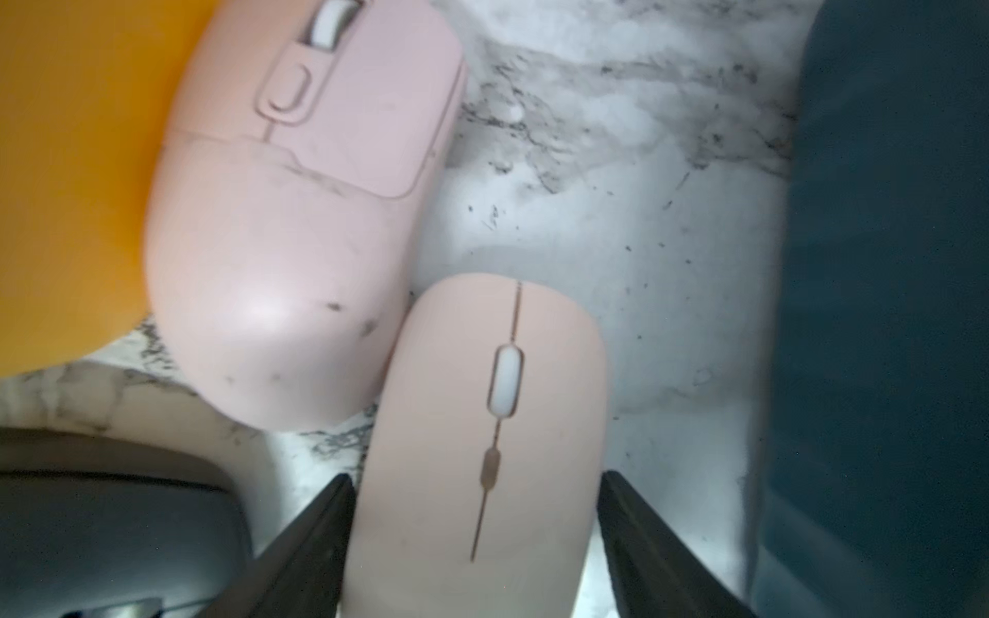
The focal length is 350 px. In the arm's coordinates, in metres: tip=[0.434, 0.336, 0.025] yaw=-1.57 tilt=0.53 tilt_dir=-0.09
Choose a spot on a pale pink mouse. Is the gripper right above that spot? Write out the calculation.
Pale pink mouse: at (482, 428)
Going straight down, the gripper lands at: (485, 499)
Offset right in the image ~ -0.002 m
Offset up in the image ~ 0.024 m
Image right, in the arm's axes = (cos(yaw), sin(yaw)) = (cos(-1.57), sin(-1.57)) = (0.001, -1.000)
Image up, in the arm's axes = (-sin(yaw), cos(yaw)) = (1.000, 0.001)
Move = offset right * image right + offset up * image up = -0.002 * (0.001, -1.000) + 0.024 * (1.000, 0.001) = (0.024, 0.002) m
Goal = tip + move = (0.434, 0.336) + (0.024, 0.002) = (0.458, 0.338) m
Distance to move = sqrt(0.024**2 + 0.002**2) = 0.024 m
Lined up (within 0.02 m)? 0.024 >= 0.02, so no
